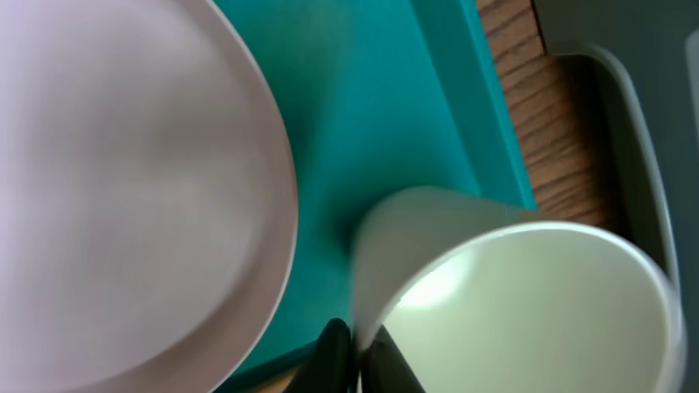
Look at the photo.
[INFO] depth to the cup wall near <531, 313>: 0.13 meters.
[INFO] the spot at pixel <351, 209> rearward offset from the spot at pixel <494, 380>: 0.03 meters.
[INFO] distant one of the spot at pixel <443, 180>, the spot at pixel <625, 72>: The spot at pixel <443, 180>.
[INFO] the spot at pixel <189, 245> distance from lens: 0.15 meters.
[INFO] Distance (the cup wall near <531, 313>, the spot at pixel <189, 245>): 0.13 meters.
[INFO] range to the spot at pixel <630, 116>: 0.14 meters.
